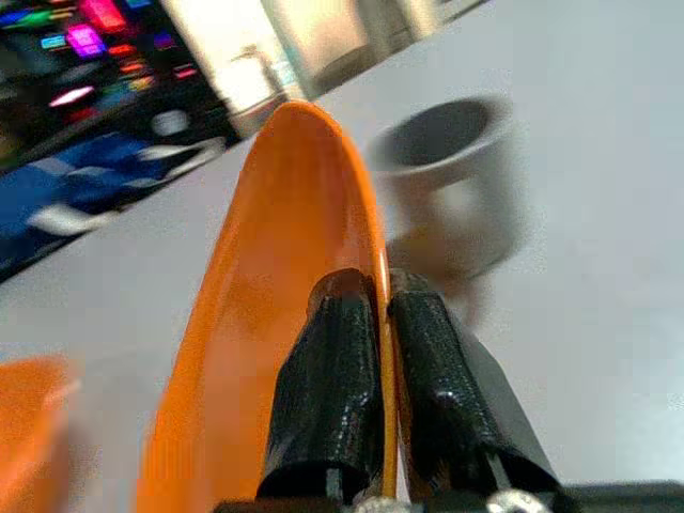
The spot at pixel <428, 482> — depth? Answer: approx. 2.5 inches
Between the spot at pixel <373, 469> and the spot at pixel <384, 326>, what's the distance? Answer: approx. 1.0 inches
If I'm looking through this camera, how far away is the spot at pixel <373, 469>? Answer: approx. 2.4 inches
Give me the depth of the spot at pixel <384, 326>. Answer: approx. 3.1 inches
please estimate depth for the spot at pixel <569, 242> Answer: approx. 9.9 inches
